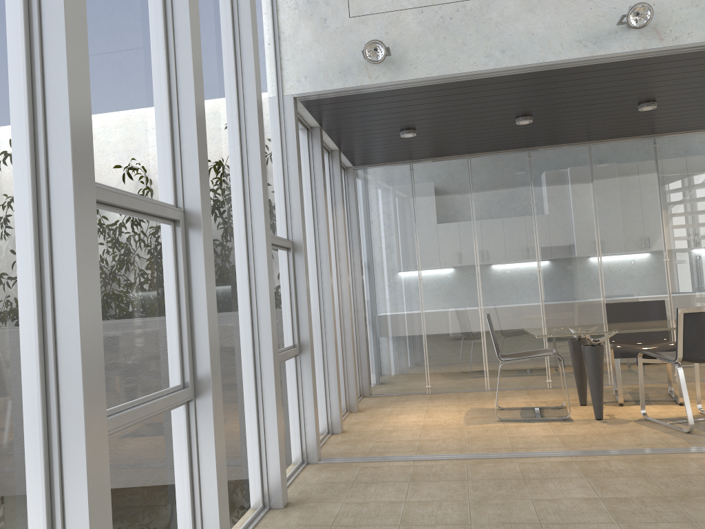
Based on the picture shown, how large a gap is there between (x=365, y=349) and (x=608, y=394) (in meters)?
2.63

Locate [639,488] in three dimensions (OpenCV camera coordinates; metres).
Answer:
(1.60, 1.25, 3.40)

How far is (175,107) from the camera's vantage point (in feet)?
8.84

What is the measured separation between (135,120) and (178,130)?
0.32 meters

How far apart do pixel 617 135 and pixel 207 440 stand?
5.66 m

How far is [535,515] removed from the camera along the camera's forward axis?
3.11 meters

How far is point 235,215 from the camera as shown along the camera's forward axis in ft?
11.3

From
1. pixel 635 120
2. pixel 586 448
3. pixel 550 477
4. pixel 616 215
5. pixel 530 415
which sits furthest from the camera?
pixel 616 215

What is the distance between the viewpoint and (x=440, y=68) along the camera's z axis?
435 cm

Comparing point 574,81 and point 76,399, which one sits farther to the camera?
point 574,81

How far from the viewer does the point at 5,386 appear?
1594 millimetres

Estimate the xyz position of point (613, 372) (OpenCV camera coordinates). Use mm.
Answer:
(2621, 1091, 6142)

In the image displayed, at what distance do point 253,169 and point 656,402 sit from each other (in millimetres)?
4358

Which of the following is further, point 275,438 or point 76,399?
point 275,438

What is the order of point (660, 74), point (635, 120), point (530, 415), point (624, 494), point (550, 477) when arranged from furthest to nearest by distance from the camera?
point (635, 120) > point (530, 415) > point (660, 74) > point (550, 477) > point (624, 494)

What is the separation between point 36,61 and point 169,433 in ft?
4.77

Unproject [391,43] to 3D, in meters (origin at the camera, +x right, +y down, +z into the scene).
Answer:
(0.28, -1.60, 4.42)

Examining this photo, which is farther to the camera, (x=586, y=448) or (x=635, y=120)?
(x=635, y=120)

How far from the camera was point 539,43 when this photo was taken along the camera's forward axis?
4.25 meters

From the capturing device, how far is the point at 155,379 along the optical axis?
2385mm

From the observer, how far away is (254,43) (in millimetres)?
3655

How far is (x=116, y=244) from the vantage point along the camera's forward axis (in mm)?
2182

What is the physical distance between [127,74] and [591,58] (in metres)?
3.18
